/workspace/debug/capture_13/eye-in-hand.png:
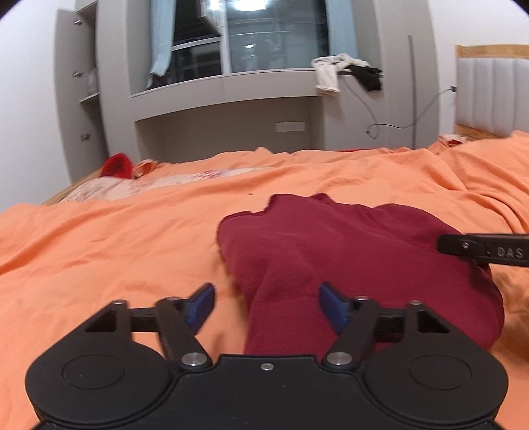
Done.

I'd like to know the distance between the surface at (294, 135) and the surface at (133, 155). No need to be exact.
1.4 meters
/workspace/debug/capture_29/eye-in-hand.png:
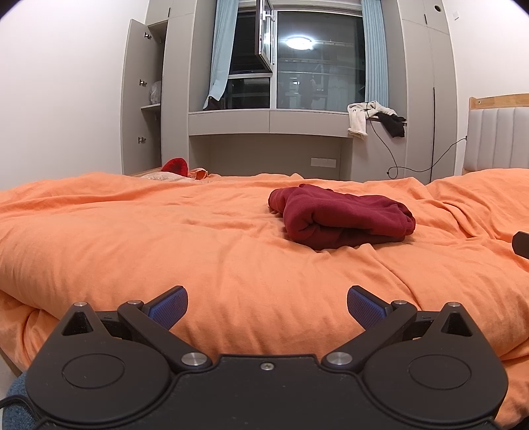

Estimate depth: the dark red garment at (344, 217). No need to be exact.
0.3 meters
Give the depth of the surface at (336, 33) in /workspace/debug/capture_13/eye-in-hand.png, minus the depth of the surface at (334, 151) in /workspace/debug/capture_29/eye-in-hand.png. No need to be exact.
-0.8 meters
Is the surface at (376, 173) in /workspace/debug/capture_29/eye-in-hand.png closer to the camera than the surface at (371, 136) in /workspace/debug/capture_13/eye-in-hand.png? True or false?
false
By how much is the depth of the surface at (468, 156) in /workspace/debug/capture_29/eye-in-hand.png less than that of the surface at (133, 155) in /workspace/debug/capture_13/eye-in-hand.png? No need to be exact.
0.4 meters
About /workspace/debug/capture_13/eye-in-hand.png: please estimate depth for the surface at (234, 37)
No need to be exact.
1.9 meters
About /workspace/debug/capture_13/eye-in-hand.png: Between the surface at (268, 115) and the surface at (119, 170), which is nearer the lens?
the surface at (119, 170)
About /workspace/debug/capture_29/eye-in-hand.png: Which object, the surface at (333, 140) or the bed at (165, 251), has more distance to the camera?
the surface at (333, 140)
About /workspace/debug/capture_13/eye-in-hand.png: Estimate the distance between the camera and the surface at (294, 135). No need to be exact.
2.1 meters
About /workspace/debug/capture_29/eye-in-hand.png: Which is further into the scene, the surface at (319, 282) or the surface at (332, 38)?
the surface at (332, 38)
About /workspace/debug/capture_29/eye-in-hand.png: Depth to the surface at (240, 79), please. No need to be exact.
2.4 meters
